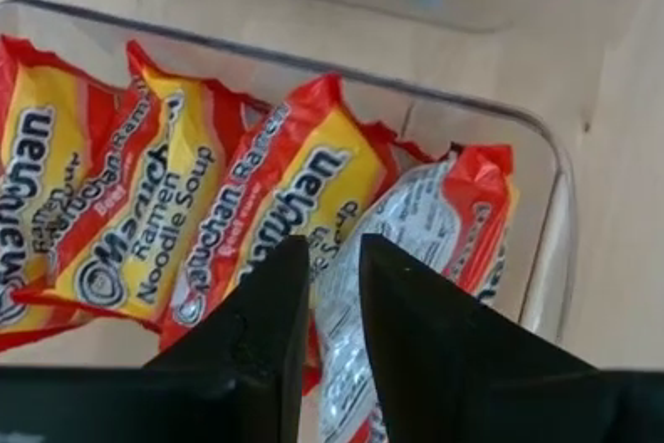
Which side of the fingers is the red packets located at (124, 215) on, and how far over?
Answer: 7.7 cm left.
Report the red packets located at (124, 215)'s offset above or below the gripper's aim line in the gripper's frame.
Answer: 4.6 cm down.
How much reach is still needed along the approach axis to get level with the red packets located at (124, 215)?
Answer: 11.3 cm.
